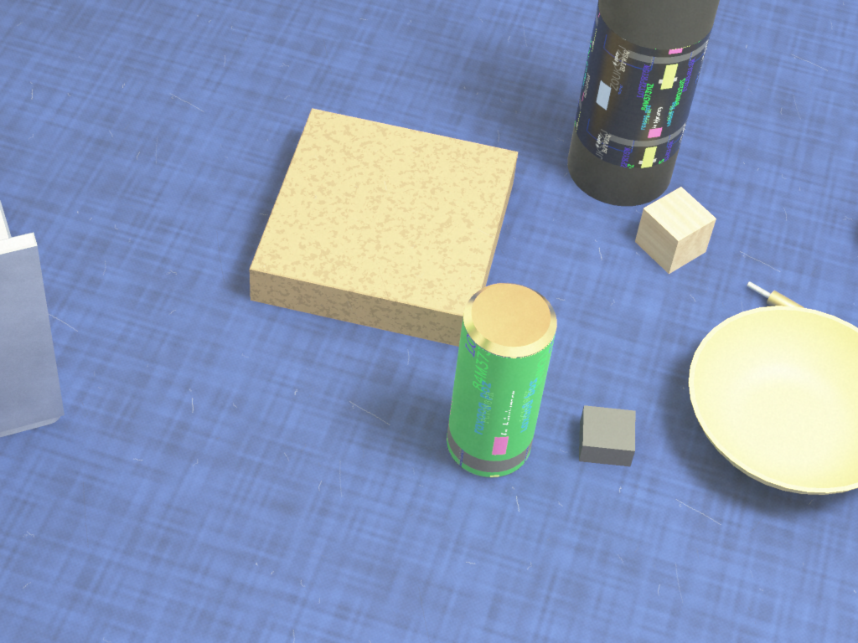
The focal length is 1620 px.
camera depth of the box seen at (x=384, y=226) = 107.9 centimetres
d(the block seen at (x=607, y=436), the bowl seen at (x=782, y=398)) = 12.8 centimetres
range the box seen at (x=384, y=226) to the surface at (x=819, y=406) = 30.7 centimetres
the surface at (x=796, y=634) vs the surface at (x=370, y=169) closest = the surface at (x=796, y=634)
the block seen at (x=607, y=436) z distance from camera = 100.8 centimetres
